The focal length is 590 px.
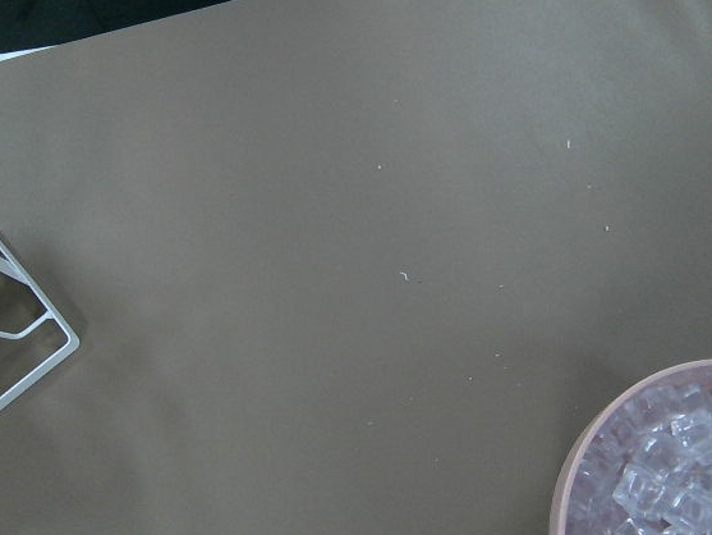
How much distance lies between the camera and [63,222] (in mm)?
434

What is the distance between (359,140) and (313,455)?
0.232m

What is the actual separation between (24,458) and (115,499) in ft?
0.218

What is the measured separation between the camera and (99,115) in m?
0.458

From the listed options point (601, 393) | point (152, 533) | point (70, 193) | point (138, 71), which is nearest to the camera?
point (152, 533)

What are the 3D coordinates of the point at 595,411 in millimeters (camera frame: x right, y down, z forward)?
(162, 98, 400)

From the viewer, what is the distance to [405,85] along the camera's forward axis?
0.469m

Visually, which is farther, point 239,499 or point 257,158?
point 257,158

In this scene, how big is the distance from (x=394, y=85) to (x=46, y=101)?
0.268 metres

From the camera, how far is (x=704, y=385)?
12.96 inches

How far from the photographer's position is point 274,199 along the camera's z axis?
44.1 centimetres

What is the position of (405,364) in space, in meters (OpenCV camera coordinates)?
(0.034, 0.066, 0.407)

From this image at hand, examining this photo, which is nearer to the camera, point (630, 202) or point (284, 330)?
point (284, 330)

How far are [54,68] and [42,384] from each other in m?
0.245

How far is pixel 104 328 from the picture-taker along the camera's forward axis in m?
0.412

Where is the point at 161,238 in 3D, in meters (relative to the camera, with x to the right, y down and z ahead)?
(-0.140, -0.021, 0.431)

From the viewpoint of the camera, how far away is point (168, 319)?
1.359ft

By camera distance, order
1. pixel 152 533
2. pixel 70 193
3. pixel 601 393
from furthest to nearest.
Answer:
pixel 70 193 > pixel 601 393 > pixel 152 533

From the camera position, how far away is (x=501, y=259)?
430 millimetres

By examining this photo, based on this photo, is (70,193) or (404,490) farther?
(70,193)

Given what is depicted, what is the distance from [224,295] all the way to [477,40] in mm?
285

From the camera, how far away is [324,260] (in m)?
0.428

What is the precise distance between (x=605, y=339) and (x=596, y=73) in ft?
0.703
